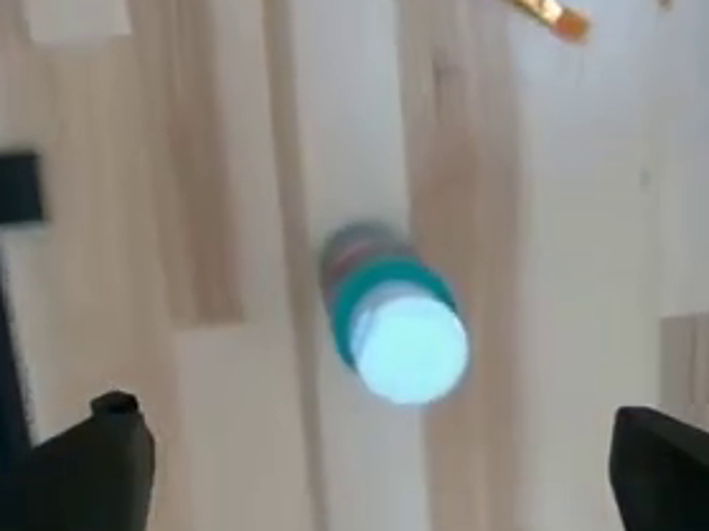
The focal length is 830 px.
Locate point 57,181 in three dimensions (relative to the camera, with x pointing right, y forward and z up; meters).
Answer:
(-0.101, 0.274, 0.028)

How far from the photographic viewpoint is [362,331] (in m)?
0.195

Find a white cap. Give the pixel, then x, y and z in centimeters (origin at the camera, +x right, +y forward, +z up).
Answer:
(402,334), at (1.1, 19.3, -1.6)

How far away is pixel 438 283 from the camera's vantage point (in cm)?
21.9

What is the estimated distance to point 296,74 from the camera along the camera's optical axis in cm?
27.6

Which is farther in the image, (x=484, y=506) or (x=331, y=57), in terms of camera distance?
(x=484, y=506)

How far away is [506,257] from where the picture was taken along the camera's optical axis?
29.6 cm

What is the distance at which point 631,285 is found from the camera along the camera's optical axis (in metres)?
0.302

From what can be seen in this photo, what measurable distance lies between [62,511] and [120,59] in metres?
0.220

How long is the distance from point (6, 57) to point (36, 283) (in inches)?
2.98

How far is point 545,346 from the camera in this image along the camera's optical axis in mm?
304

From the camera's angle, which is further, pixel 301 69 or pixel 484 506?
pixel 484 506

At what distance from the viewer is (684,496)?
0.090m

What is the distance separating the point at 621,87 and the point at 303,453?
17.0 cm

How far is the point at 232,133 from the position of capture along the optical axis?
0.910 ft

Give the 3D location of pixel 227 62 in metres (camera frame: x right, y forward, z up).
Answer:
(-0.042, 0.273, 0.067)

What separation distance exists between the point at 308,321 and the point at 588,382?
0.348ft
